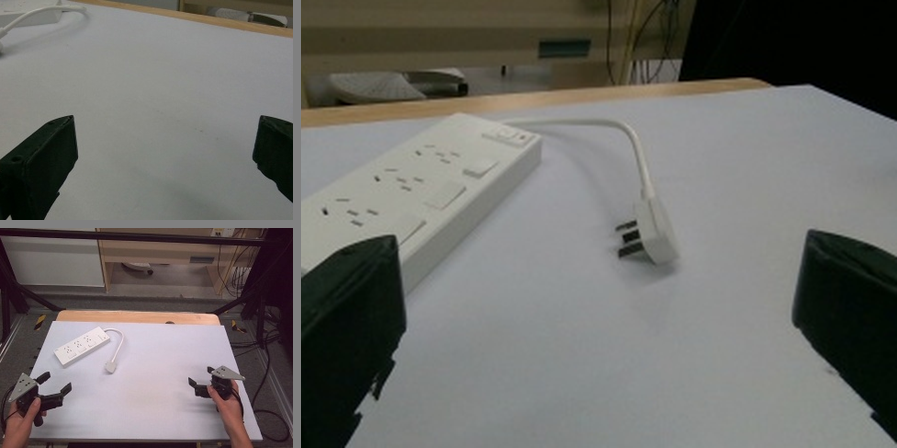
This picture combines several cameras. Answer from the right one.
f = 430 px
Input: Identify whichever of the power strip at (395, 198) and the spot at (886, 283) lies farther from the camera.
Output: The power strip at (395, 198).
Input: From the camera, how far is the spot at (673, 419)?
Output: 20.3 cm.
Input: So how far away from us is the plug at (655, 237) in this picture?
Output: 26.6 cm.
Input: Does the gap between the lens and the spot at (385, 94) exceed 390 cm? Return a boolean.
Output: False
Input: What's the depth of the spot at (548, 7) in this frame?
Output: 148.5 cm.
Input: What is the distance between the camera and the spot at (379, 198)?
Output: 25.8 cm.
